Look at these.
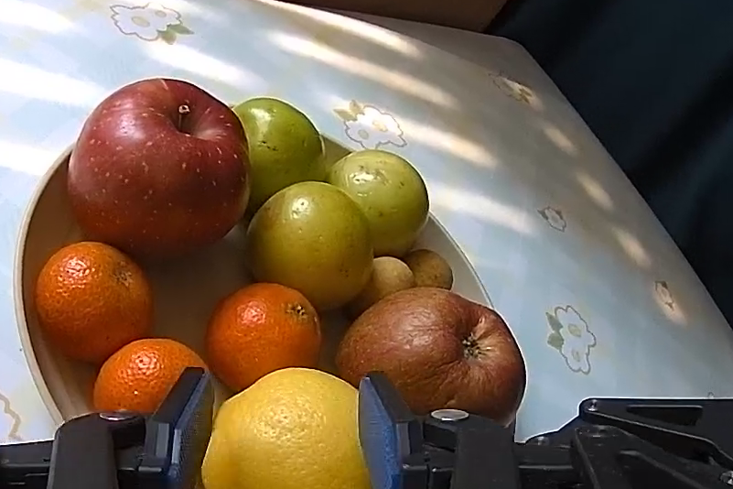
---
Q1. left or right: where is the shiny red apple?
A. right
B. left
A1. B. left

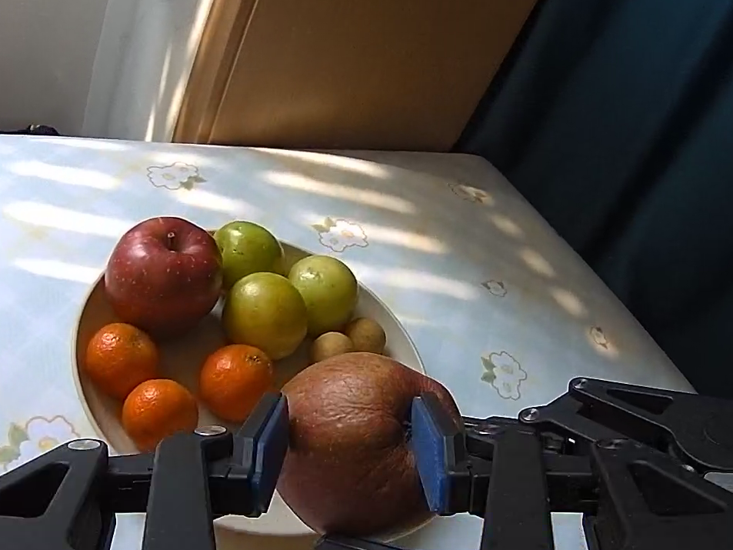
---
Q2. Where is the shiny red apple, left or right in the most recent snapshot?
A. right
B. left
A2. B. left

